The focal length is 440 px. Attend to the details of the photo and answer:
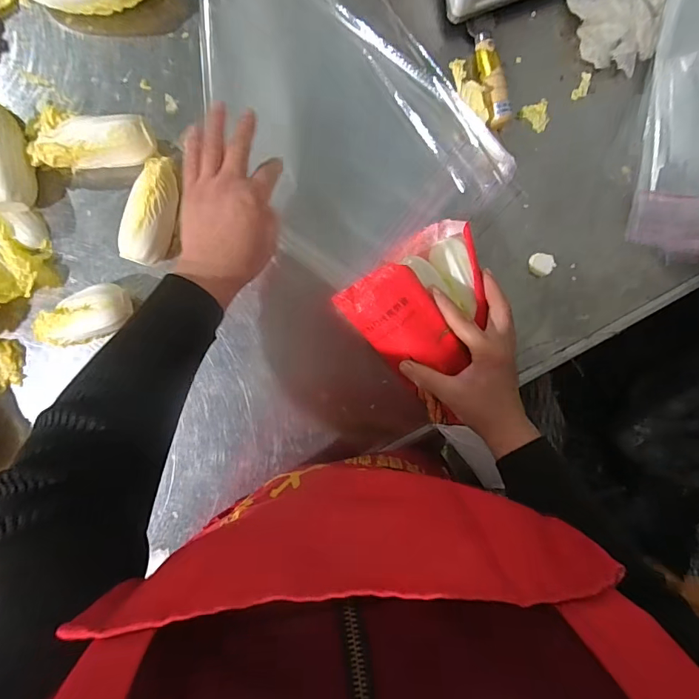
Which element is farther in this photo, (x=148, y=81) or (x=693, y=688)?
(x=148, y=81)

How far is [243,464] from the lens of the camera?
49.9cm

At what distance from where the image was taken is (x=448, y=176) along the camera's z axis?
0.479 metres

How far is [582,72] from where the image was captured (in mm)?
482

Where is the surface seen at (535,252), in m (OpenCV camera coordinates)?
(0.211, -0.110, 0.498)

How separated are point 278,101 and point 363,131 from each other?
0.314 feet

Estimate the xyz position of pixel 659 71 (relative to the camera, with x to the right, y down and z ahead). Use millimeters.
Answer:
(333, -299, 472)

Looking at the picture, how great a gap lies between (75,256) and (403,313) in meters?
0.356

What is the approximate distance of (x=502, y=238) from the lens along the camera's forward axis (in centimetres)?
49.0

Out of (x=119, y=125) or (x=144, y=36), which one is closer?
(x=119, y=125)

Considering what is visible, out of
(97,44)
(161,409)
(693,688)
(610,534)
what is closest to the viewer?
(693,688)

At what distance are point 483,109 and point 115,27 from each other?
1.279 feet

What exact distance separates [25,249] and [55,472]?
0.309 meters

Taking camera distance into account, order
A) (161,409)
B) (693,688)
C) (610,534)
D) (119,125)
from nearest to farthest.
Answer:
(693,688)
(161,409)
(119,125)
(610,534)

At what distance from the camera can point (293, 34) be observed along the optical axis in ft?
1.496

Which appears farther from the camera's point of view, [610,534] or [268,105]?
[610,534]

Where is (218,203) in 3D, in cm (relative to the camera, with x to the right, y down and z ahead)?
(-10.9, -12.1, 36.5)

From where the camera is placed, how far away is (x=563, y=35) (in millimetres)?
485

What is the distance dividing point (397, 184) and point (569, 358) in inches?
10.97

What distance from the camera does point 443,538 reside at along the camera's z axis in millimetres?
230

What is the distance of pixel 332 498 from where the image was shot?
29.3cm

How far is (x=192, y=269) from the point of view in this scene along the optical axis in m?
0.363

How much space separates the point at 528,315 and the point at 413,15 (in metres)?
0.350
